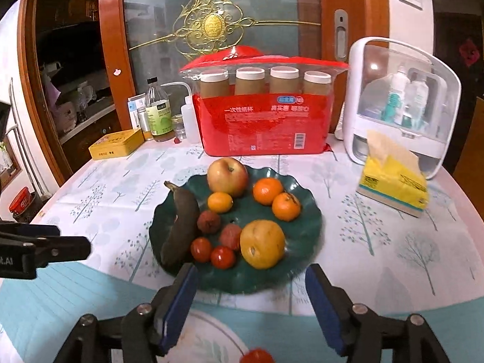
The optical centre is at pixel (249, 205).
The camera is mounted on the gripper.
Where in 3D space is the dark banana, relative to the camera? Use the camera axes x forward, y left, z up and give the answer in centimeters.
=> (26.3, 9.0, -1.9)
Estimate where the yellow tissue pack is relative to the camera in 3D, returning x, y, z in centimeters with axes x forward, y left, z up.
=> (29.3, -24.0, 5.6)
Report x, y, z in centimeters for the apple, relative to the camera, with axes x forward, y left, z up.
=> (30.9, 3.5, 5.2)
